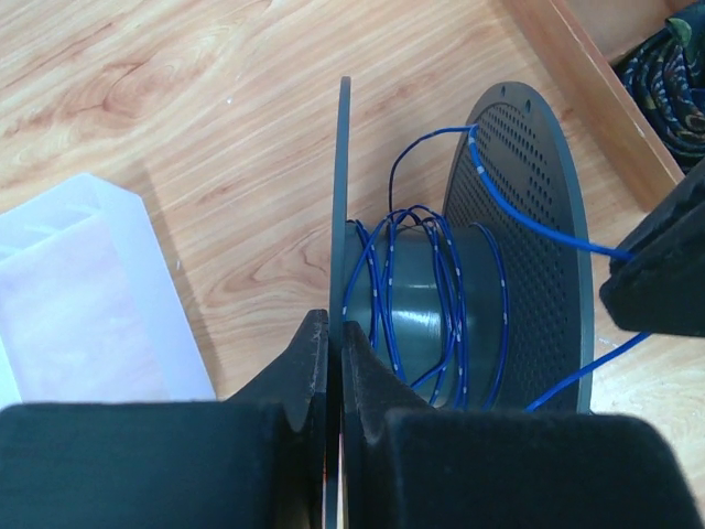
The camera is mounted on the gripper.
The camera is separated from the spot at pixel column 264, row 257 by 335 millimeters.
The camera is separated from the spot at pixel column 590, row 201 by 310 millimeters.
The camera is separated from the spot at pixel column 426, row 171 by 326 millimeters.
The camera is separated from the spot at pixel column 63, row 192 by 304 millimeters.
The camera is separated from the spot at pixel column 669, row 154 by 262 millimeters.
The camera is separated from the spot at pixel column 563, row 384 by 129 millimeters.
